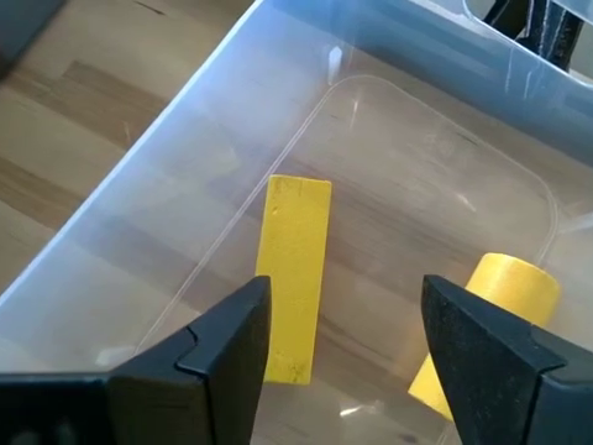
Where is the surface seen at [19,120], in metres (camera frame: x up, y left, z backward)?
(0.045, 0.123, -0.181)

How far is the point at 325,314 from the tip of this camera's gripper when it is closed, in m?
0.057

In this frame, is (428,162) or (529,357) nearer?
(529,357)

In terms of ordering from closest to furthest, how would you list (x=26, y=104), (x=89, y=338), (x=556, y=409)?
(x=556, y=409) < (x=89, y=338) < (x=26, y=104)

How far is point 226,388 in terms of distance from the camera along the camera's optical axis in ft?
0.224

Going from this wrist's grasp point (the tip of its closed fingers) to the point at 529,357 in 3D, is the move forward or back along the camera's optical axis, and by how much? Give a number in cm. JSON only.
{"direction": "back", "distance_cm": 4.7}

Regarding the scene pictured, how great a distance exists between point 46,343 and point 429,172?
173 millimetres

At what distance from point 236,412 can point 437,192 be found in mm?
133

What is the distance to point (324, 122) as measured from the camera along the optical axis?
7.13 inches

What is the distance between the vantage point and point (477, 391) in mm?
75

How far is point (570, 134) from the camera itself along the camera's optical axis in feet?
0.580

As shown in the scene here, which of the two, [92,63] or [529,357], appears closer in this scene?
[529,357]

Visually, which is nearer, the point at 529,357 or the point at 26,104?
the point at 529,357

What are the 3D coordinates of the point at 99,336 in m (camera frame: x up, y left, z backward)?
(-0.045, 0.078, -0.162)

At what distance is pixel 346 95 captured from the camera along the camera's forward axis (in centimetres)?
18.4

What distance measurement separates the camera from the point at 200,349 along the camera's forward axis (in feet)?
0.218

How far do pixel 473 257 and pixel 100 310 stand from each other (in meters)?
0.156

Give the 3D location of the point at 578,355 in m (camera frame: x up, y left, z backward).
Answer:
(-0.021, -0.046, -0.062)

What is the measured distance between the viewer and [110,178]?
0.176 metres

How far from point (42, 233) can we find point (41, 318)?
3.5 centimetres

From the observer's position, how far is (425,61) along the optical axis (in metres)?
0.185

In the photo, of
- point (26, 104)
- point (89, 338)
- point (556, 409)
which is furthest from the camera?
point (26, 104)

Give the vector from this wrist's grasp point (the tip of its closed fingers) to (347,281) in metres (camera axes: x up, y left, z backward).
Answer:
(-0.006, -0.006, -0.057)

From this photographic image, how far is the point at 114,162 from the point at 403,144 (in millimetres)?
128

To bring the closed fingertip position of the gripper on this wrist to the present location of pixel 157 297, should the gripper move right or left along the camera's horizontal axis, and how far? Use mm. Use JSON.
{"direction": "left", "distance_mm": 72}

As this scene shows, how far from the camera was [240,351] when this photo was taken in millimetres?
75

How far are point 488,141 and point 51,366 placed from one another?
8.13 inches
